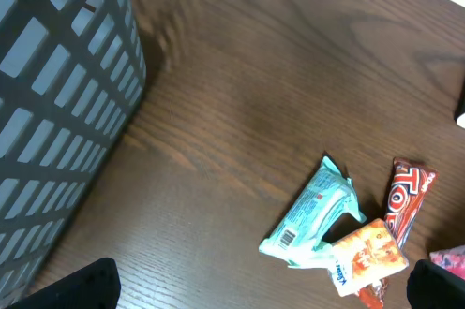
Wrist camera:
1. Robot, how far forward along the approach axis is the packet located at <327, 199> from your fingertips? Reply in plain English.
About 19.8 centimeters.
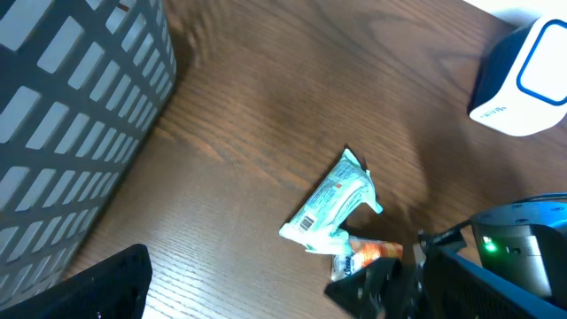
2. Robot, how far forward along the approach axis is the packet located at <345, 190> from your fingertips? Reply in plain English.
About 19.8 centimeters.
